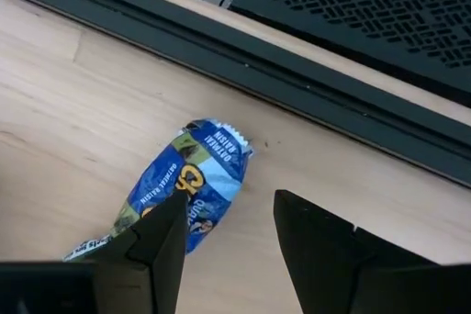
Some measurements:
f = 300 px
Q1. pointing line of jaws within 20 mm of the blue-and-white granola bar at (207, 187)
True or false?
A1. true

